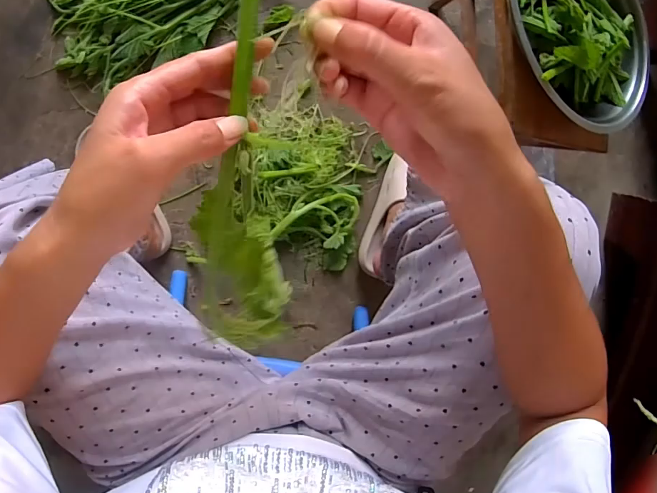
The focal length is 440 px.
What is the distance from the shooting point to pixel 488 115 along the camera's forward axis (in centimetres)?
18.7

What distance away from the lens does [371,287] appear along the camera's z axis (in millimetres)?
833

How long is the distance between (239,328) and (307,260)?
48.5 centimetres

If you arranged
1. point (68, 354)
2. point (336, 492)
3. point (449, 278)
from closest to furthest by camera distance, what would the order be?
1. point (336, 492)
2. point (68, 354)
3. point (449, 278)

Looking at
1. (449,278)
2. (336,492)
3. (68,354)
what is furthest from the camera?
(449,278)

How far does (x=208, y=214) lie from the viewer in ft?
0.833

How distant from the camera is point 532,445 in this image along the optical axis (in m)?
0.279

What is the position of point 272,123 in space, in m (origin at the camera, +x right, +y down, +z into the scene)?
(-0.089, -0.205, 0.712)

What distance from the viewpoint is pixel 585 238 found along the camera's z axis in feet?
1.023

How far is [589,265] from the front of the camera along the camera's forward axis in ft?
1.018

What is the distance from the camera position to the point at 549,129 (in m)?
0.522

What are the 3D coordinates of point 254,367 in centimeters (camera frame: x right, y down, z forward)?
(-8.2, 14.4, 50.6)

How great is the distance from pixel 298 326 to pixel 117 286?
0.468 meters

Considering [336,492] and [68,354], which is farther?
[68,354]

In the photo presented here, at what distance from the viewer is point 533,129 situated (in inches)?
20.60

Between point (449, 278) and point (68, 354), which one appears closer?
point (68, 354)

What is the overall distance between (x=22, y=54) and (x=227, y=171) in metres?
0.658

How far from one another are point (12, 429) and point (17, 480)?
0.142ft

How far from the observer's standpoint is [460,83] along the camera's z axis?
0.598 ft

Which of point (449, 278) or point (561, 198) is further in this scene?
point (449, 278)

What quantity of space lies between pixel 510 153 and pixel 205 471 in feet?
0.876

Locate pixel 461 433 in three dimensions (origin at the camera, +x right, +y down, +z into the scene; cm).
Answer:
(13.7, 17.5, 38.1)

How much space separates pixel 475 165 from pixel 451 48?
0.056m
